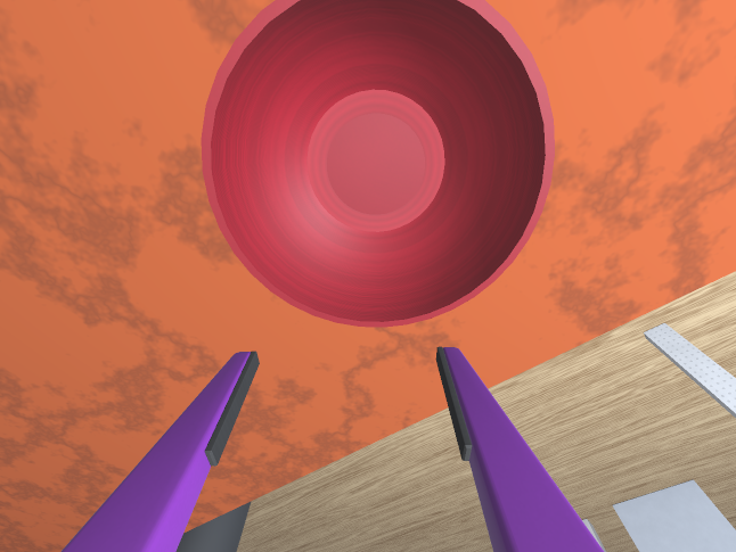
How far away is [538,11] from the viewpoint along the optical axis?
0.120 metres

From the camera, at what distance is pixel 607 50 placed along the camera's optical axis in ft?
0.412

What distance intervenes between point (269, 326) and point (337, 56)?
14.7 centimetres

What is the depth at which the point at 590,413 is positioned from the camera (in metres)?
1.574

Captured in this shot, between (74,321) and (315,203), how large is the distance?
0.171 meters

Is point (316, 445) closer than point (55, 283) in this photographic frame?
No

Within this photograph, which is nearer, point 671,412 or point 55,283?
point 55,283

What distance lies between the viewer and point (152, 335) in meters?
0.201

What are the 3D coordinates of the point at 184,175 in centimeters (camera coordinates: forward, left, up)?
(15.1, 8.8, 4.8)

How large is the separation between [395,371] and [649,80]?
0.197 metres

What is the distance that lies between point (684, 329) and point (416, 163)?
5.746 ft

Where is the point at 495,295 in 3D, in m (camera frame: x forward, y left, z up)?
(0.185, -0.074, -0.011)

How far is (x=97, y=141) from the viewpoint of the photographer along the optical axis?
14.4cm

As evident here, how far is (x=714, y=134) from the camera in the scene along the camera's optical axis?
0.463 feet

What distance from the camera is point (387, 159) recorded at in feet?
0.470

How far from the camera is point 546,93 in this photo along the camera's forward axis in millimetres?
93

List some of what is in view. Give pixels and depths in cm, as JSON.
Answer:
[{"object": "bowl", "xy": [377, 146], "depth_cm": 14.0}]

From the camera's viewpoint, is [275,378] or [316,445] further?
[316,445]
